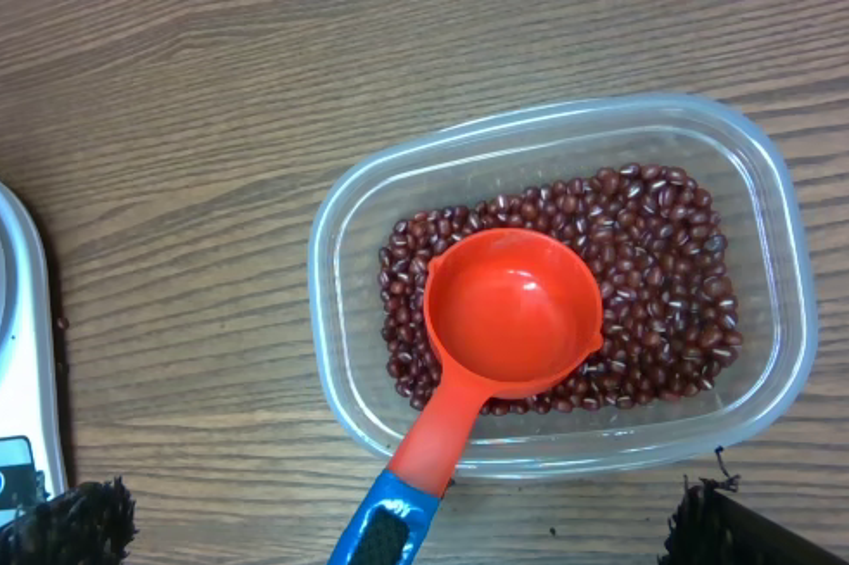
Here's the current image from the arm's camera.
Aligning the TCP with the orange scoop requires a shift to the right.
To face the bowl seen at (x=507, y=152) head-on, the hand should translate 3 cm right and 4 cm up.
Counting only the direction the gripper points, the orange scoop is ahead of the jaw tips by 13 cm.
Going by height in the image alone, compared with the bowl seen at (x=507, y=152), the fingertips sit lower.
